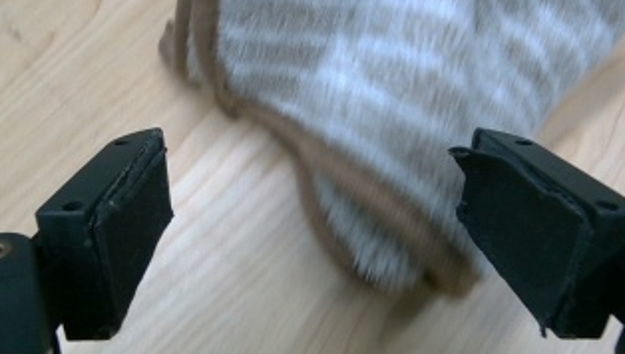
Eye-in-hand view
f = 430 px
[request] Give me the range from the camera to the spot at pixel (598, 12).
[reply] About 157 mm.
[request] Give me the range from the camera to the spot at pixel (299, 349).
[reply] About 140 mm.
[request] Give me the range from the camera to the spot at pixel (446, 235).
[reply] About 124 mm.
[request] Give me the range from the camera to the spot at pixel (608, 42).
[reply] About 163 mm.
[request] Give me the range from the camera to the spot at pixel (98, 343).
[reply] About 148 mm.
[request] Give me the range from the camera to the spot at pixel (403, 92).
[reply] About 137 mm.
[request] Tell me the distance from the viewpoint to the spot at pixel (158, 285).
[reply] About 154 mm from the camera.
